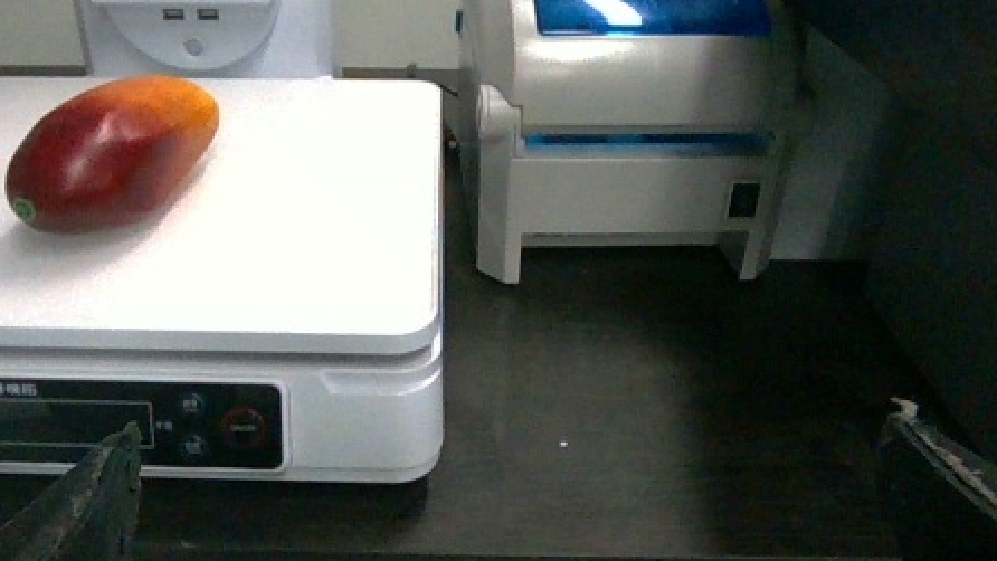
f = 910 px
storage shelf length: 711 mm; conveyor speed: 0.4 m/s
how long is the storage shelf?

the storage shelf is 711 mm long.

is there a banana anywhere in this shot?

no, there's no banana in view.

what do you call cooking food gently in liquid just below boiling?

simmering

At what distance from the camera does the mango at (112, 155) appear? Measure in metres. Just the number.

0.378

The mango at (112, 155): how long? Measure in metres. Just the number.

0.099

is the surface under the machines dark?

yes, it's dark

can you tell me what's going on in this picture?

a red and orange mango sits on a white weighing scale, with a grey and blue machine behind it on a dark tabletop.

